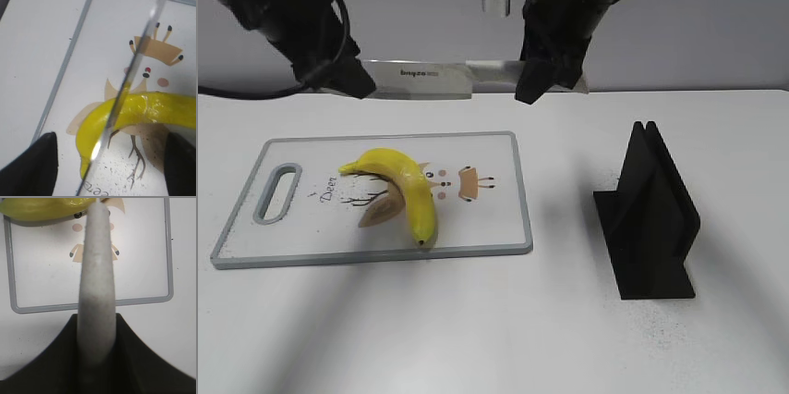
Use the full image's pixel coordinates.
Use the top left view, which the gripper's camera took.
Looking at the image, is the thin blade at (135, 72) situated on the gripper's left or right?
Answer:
right
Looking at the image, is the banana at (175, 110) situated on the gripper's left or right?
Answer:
right
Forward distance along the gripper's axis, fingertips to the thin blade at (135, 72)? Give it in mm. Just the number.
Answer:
193
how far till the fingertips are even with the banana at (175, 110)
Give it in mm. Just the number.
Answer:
131
